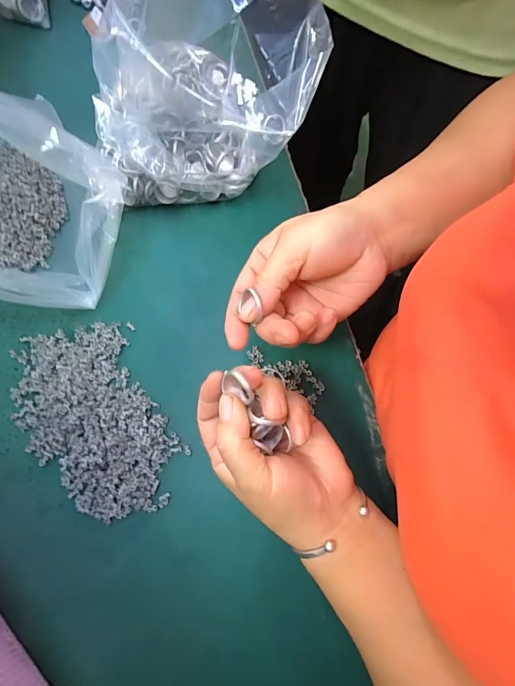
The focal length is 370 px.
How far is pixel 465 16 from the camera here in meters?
0.301

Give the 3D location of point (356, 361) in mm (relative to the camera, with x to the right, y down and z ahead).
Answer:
(85, 17, 318)

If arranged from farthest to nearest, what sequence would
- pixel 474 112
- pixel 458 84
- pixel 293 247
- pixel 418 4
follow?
pixel 458 84, pixel 418 4, pixel 474 112, pixel 293 247

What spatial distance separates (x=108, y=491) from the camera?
284 millimetres

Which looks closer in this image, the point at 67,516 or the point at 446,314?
the point at 446,314

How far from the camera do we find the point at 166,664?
0.259 metres

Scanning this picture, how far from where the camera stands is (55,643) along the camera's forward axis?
260 millimetres

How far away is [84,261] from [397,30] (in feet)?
1.110

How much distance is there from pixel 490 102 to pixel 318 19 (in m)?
0.143

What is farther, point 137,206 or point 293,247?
point 137,206

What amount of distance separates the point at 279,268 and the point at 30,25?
0.444 m

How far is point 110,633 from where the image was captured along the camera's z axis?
26.5 centimetres

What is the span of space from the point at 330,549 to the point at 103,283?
26.8cm

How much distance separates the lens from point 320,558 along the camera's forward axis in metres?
0.218

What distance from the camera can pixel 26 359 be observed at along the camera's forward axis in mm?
315

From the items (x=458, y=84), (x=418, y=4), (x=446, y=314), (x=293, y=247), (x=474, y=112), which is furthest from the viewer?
(x=458, y=84)

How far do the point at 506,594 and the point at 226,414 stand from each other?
0.148 metres

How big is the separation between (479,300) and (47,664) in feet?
1.183

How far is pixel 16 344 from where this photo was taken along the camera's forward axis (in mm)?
320

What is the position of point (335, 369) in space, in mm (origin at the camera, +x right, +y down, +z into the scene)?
(66, 23, 315)

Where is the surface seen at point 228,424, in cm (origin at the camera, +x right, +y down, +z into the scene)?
(-1.7, 4.7, 21.1)

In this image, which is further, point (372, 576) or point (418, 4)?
point (418, 4)

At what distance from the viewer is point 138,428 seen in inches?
11.58
